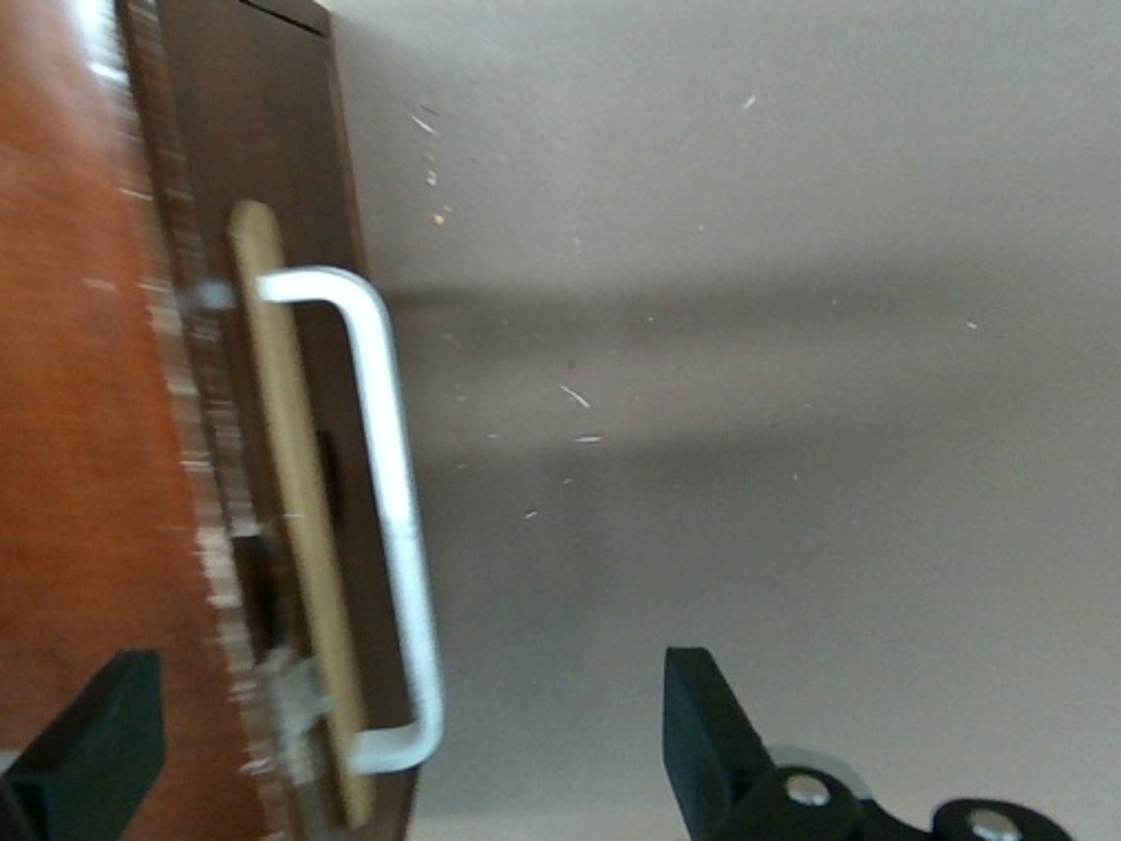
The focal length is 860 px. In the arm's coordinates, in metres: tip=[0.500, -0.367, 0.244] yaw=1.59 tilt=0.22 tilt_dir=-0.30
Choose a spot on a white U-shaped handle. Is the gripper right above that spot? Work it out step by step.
White U-shaped handle: pixel (387, 482)
Going straight down, the gripper lands at: (482, 335)
Error right in the image ≈ -0.020 m
Error up in the image ≈ 0.000 m
Image right, in the arm's axes = (cos(yaw), sin(yaw)) = (cos(1.59), sin(1.59)) = (-0.019, 1.000)
Image up, in the arm's axes = (-sin(yaw), cos(yaw)) = (-1.000, -0.019)
Move = error right * image right + error up * image up = -0.020 * (-0.019, 1.000) + 0.000 * (-1.000, -0.019) = (0.000, -0.020) m
Target = tip + move = (0.500, -0.367) + (0.000, -0.020) = (0.500, -0.387) m
Length of the move = sqrt(0.000^2 + (-0.020)^2) = 0.02000 m
Lined up (within 0.02 m)? 0.02000 >= 0.02, so no
